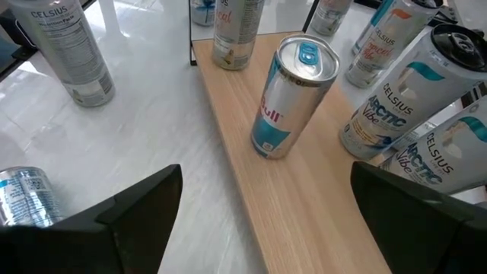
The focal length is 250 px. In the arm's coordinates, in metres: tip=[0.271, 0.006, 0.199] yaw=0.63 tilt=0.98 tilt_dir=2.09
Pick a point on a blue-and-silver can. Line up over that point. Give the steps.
Blue-and-silver can: at (29, 208)
Where the gripper would land: (223, 254)
Gap right in the image ~ -0.185 m
Gap up in the image ~ 0.025 m
Image right, in the arm's axes = (cos(yaw), sin(yaw)) = (cos(0.63), sin(0.63)) = (0.808, 0.589)
Image up, in the arm's axes = (-sin(yaw), cos(yaw)) = (-0.589, 0.808)
Move = gap right * image right + gap up * image up = -0.185 * (0.808, 0.589) + 0.025 * (-0.589, 0.808) = (-0.164, -0.089) m
Goal = tip + move = (0.271, 0.006) + (-0.164, -0.089) = (0.107, -0.083) m
Distance to move = sqrt((-0.164)**2 + (-0.089)**2) = 0.187 m
Lined up to begin with (within 0.02 m)? 0.187 >= 0.02, so no
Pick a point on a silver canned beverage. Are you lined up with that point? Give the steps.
Silver canned beverage: at (239, 12)
Where the gripper would land: (223, 254)
Gap right in the image ~ -0.008 m (measured parallel to the ground, though from here the point appears right of the landing spot)
Gap up in the image ~ 0.216 m
Image right, in the arm's axes = (cos(yaw), sin(yaw)) = (cos(0.63), sin(0.63)) = (0.808, 0.589)
Image up, in the arm's axes = (-sin(yaw), cos(yaw)) = (-0.589, 0.808)
Move = gap right * image right + gap up * image up = -0.008 * (0.808, 0.589) + 0.216 * (-0.589, 0.808) = (-0.134, 0.170) m
Goal = tip + move = (0.271, 0.006) + (-0.134, 0.170) = (0.137, 0.176) m
Distance to move = sqrt((-0.134)**2 + 0.170**2) = 0.216 m
Lined up (within 0.02 m)? 0.216 >= 0.02, so no
